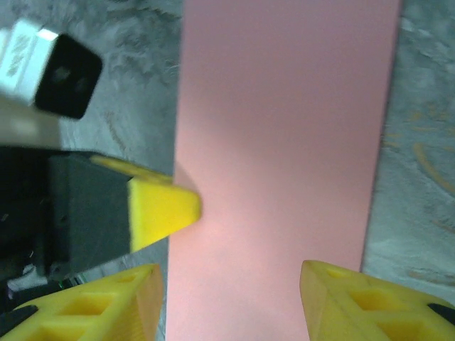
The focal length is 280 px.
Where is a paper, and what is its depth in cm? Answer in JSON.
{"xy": [284, 128], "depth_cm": 13.6}
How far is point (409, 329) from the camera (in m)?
0.06
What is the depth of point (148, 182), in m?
0.13
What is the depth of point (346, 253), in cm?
12.4
